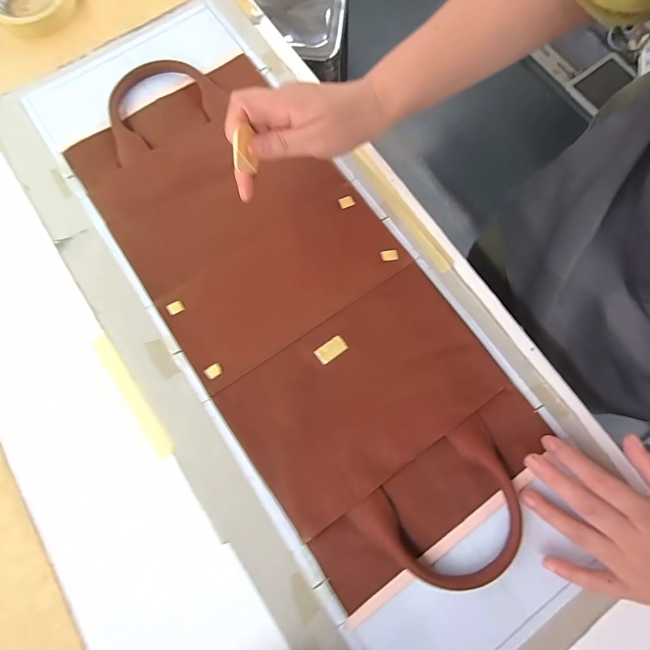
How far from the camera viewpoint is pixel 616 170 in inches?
15.08

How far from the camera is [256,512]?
0.329 m

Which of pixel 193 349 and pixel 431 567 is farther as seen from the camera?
pixel 193 349

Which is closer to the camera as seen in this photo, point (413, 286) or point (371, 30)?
point (413, 286)

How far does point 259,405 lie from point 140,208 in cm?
24.1

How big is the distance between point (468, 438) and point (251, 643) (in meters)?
0.237

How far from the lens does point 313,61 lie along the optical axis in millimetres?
737

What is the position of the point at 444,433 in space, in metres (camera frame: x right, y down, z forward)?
(0.104, 0.095, 0.333)

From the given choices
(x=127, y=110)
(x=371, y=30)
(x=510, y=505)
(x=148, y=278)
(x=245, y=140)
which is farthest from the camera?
(x=371, y=30)

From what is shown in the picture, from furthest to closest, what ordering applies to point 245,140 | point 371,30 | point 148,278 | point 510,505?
point 371,30
point 148,278
point 510,505
point 245,140

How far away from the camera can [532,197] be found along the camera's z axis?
52.3cm

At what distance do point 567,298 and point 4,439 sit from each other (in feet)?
2.098

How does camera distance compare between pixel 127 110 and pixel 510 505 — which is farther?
pixel 127 110

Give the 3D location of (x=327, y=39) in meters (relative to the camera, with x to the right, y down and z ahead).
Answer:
(0.005, -0.560, 0.744)

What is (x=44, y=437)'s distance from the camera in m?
0.339

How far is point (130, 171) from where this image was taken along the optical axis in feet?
1.308

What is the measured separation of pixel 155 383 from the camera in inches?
13.98

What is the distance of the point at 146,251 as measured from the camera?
38.5 cm

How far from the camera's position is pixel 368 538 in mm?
313

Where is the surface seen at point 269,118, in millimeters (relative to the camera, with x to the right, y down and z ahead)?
(-43, -159, 292)

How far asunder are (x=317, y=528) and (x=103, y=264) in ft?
1.071

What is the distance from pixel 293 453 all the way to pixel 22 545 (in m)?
0.240

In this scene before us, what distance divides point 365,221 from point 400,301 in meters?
0.091
